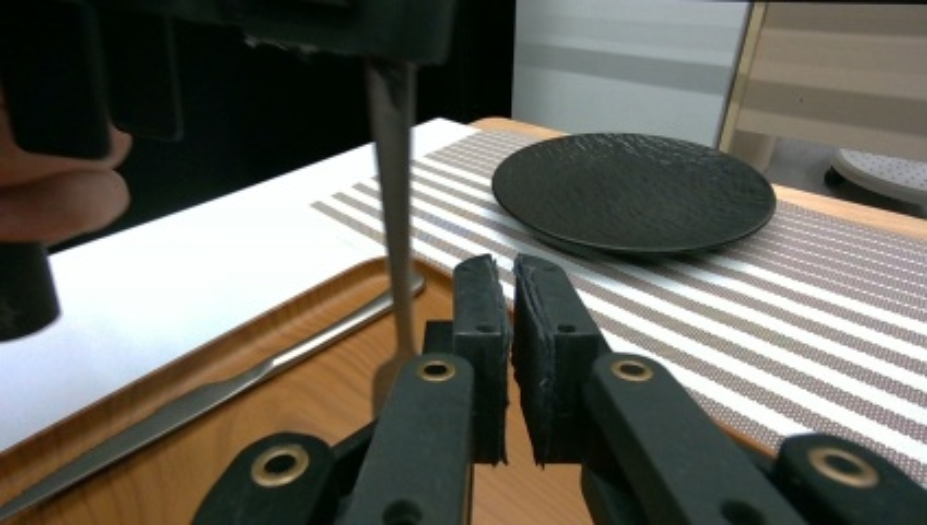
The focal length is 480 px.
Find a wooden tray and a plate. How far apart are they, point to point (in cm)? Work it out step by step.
Wooden tray: at (318, 401), depth ~ 23.2 cm
Plate: at (619, 193), depth ~ 38.4 cm
Gap across the image ~ 23.3 cm
Depth gap = 38.4 - 23.2 = 15.2 cm
Total distance = sqrt(gap across the image**2 + depth gap**2) = sqrt(23.3**2 + 15.2**2) = 27.8 cm
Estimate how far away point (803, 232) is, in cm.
33.3
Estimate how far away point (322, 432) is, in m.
0.217
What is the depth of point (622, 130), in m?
1.493
